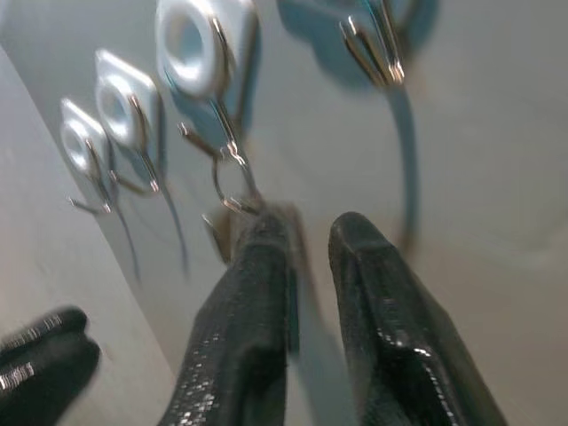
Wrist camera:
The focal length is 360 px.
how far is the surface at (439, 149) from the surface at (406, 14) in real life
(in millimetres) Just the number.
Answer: 29
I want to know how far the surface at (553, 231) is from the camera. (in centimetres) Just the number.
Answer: 7
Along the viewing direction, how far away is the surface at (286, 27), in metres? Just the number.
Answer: 0.09
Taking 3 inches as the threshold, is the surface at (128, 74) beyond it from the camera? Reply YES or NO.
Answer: YES
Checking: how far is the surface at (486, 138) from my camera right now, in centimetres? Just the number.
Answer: 7
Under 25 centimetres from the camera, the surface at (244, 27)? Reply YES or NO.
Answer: YES
